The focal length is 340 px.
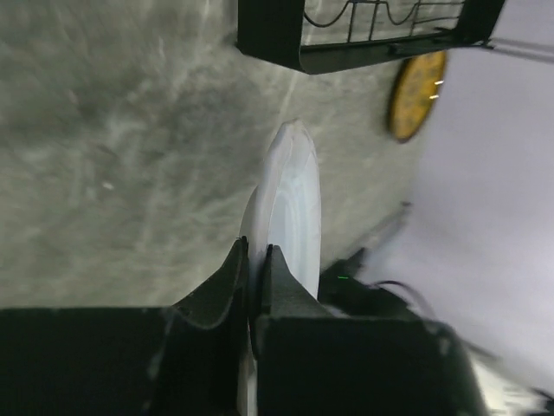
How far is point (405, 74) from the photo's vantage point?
17.25 inches

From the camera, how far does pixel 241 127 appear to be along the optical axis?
0.273 m

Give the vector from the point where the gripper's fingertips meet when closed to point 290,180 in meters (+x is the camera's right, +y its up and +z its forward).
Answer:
(0.014, 0.033, 0.032)

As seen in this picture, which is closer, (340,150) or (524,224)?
(340,150)

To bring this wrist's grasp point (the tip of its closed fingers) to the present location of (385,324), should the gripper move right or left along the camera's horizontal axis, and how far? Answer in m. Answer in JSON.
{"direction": "right", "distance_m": 0.017}

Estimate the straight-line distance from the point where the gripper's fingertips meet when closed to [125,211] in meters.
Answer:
0.123

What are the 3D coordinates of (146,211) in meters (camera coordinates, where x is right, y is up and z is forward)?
(-0.091, -0.001, 0.239)

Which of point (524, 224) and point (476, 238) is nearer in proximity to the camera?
point (524, 224)

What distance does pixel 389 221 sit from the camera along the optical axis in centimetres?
70.9

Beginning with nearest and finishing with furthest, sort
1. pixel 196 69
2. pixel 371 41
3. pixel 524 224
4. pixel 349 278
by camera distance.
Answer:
1. pixel 196 69
2. pixel 371 41
3. pixel 349 278
4. pixel 524 224

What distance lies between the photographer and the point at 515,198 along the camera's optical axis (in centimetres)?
61.1

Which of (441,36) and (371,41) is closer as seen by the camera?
(371,41)

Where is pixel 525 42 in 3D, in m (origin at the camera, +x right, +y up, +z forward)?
(0.388, 0.260, 0.522)

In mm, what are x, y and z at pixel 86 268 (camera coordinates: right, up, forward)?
(-126, -38, 223)

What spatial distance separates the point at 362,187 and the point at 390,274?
1.391 ft

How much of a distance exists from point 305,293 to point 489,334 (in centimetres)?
84.2

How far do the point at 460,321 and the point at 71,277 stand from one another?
0.823m

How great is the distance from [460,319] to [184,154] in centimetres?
78.3

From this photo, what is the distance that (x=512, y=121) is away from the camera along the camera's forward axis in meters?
0.570

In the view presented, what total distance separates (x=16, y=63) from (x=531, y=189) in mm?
717

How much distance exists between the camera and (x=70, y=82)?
0.556ft

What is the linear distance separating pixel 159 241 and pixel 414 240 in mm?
662

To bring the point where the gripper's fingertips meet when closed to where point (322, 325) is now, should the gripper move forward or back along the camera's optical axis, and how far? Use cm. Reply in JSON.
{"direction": "back", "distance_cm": 11.6}

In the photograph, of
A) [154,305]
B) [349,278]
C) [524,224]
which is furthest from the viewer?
[524,224]

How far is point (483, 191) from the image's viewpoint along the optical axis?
25.25 inches

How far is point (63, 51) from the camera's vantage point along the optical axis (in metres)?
0.162

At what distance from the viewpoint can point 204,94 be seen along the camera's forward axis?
0.233m
